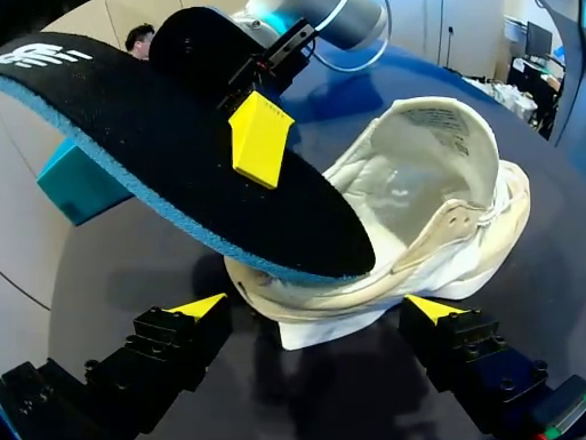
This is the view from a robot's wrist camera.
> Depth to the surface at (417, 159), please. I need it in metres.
0.140 metres
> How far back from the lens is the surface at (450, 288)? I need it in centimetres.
15.7 centimetres
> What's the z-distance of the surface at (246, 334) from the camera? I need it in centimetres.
19.2 centimetres
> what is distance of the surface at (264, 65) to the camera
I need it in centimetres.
13.4 centimetres
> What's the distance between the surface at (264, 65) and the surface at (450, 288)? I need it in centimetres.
21.4 centimetres
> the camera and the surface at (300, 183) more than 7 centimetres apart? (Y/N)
Y
